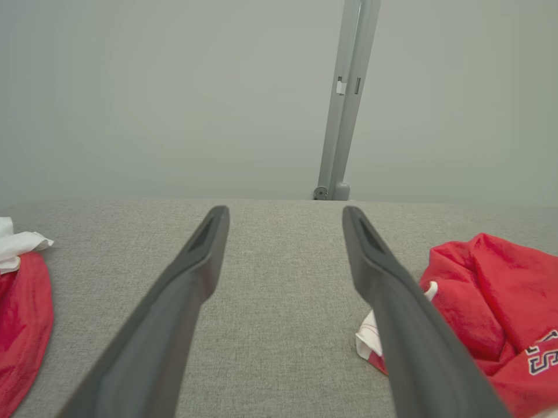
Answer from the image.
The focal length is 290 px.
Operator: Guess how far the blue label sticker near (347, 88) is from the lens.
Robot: I'd need a view that shows the blue label sticker, and this one doesn't.
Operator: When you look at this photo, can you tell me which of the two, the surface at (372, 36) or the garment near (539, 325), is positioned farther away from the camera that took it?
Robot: the surface at (372, 36)
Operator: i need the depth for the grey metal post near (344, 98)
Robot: 626 mm
